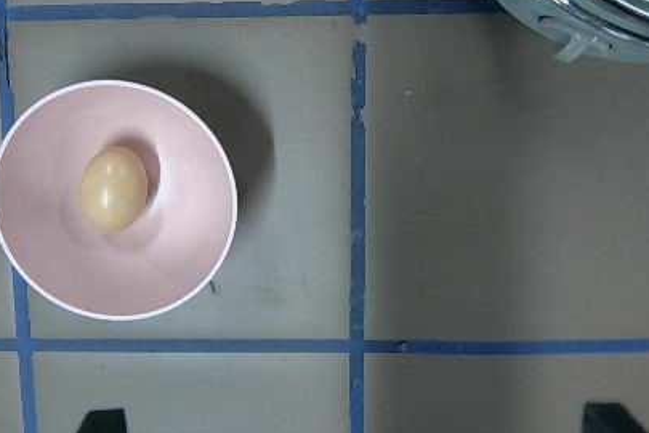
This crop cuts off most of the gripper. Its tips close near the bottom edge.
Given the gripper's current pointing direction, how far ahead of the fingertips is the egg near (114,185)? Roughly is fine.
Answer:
Roughly 31 cm
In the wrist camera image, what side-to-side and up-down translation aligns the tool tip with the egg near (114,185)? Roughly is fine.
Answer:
Left by 13 cm; up by 1 cm
